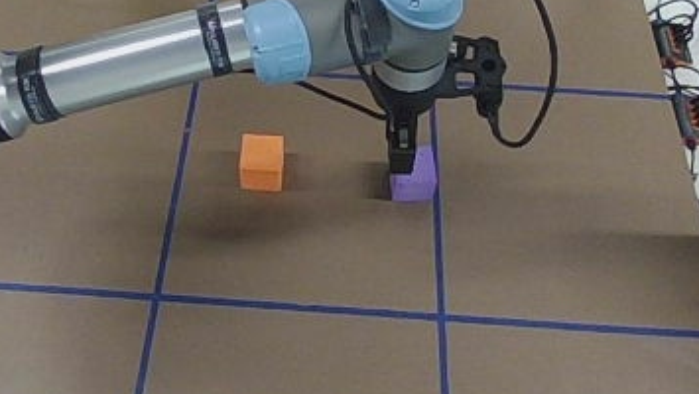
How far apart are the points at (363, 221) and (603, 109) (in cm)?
45.4
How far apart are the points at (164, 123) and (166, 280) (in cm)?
26.8
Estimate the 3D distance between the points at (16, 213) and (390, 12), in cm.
72.8
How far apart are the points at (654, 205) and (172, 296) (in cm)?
72.9
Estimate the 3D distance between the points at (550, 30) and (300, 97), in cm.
47.4
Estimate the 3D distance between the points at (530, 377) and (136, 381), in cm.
51.8
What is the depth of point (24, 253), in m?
1.057
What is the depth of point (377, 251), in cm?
105.9
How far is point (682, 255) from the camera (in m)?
1.054
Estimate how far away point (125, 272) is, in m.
1.037
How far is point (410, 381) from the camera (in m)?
0.956
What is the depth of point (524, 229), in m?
1.080
